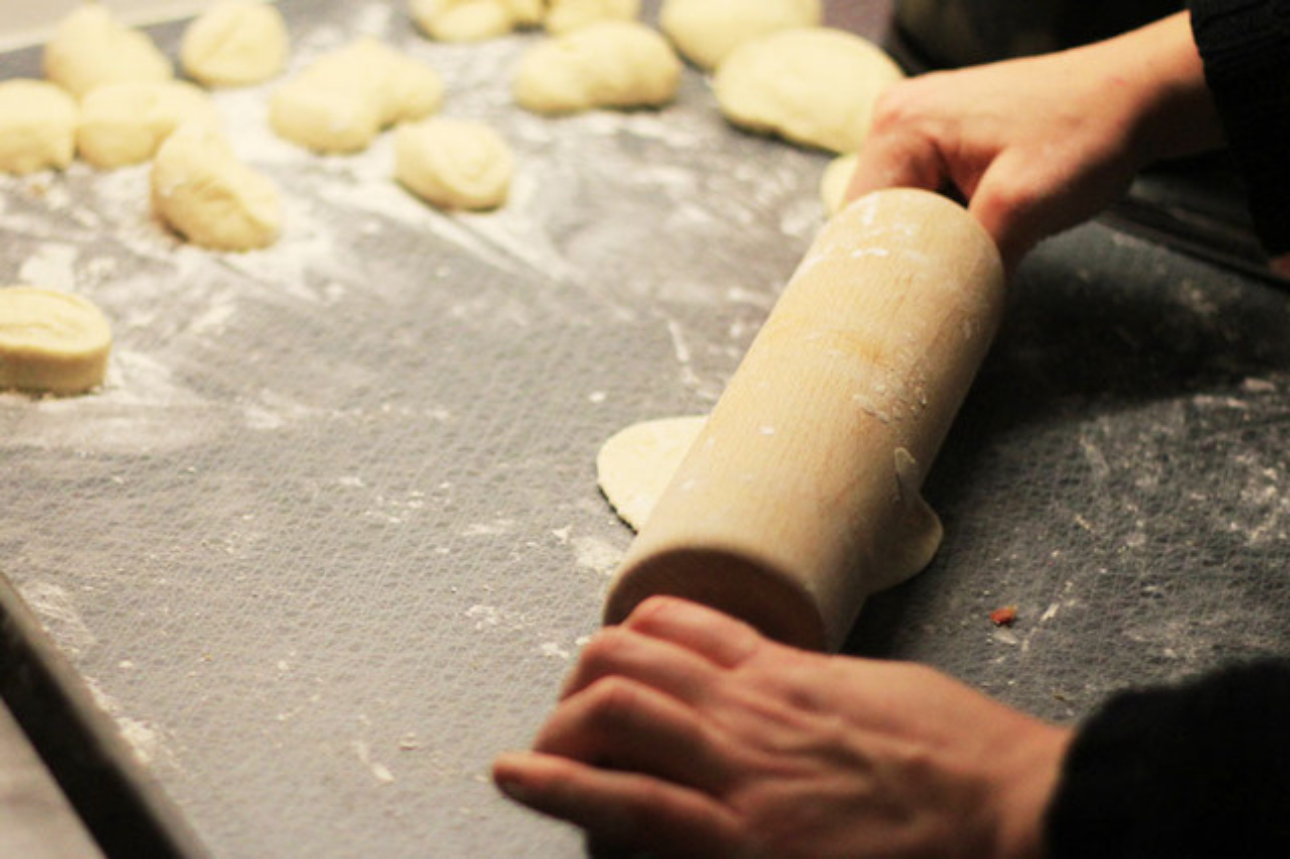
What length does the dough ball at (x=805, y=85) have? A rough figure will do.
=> 0.09 m
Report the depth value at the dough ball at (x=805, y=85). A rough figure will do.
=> 1.04 m
